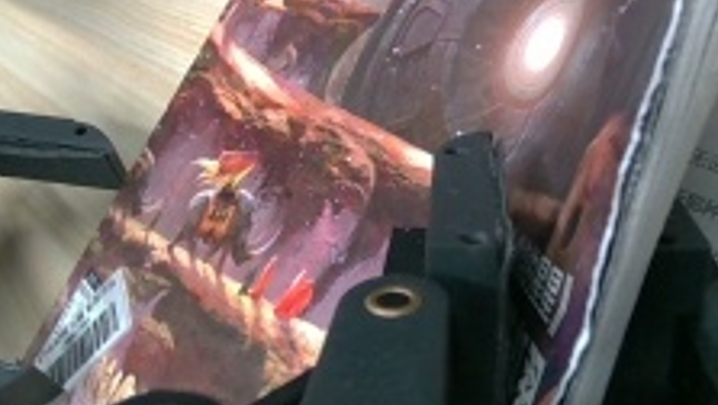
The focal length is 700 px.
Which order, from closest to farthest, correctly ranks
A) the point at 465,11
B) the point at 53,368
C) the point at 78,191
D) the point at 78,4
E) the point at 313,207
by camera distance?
1. the point at 465,11
2. the point at 313,207
3. the point at 53,368
4. the point at 78,191
5. the point at 78,4

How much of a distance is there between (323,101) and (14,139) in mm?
96

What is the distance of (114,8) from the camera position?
0.925ft

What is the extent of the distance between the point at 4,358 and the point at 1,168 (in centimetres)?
6.3

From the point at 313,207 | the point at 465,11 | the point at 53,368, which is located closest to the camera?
the point at 465,11

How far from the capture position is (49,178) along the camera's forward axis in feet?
0.729

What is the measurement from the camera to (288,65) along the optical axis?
18.0 centimetres

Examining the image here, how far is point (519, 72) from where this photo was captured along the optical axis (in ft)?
0.340

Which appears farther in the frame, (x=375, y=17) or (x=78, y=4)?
(x=78, y=4)

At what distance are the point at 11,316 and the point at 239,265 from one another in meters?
0.123

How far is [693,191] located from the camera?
0.353 ft

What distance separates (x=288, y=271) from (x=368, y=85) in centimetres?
4.3

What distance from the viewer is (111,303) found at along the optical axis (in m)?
0.195

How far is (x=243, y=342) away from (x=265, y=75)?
7.1 cm

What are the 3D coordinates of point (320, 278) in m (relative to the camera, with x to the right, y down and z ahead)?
(-0.006, 0.014, 0.134)

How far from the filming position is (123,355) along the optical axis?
0.598 ft

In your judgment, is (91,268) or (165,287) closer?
(165,287)

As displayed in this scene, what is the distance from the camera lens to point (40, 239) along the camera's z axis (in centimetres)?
25.5

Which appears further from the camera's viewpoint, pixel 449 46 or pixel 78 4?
pixel 78 4

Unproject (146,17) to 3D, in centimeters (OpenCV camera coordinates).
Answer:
(-7.5, -6.7, 26.1)

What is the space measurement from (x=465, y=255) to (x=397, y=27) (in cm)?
8.9

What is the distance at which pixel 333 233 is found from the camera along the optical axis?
13.8 cm

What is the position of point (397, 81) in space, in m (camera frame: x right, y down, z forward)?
(0.008, -0.025, 0.142)
